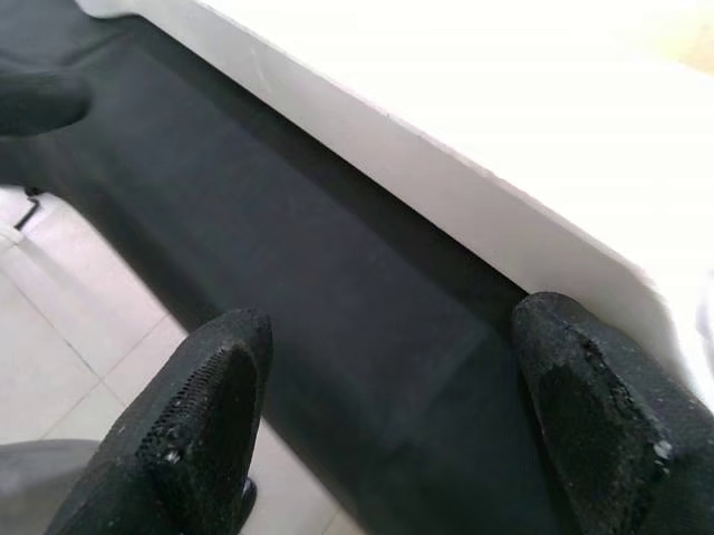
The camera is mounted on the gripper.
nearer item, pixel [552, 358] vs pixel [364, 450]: Pixel [552, 358]
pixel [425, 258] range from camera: 5.3 inches
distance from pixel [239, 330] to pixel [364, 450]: 1.9 inches
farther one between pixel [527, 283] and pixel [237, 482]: Pixel [527, 283]
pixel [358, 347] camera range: 4.9 inches
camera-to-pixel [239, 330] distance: 3.4 inches
